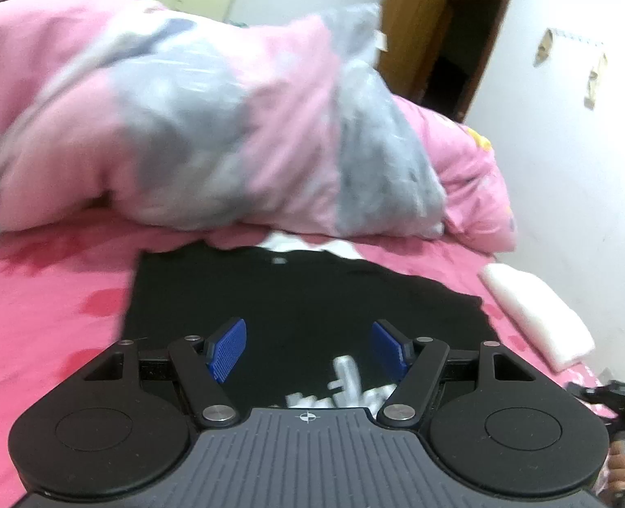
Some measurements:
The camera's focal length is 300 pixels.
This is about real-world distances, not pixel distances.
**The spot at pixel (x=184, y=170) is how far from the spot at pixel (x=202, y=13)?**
Around 1.954 metres, point to point.

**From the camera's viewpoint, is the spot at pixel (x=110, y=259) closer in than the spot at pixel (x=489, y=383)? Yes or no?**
no

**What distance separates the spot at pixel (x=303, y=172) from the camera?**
Depth: 0.424 metres.

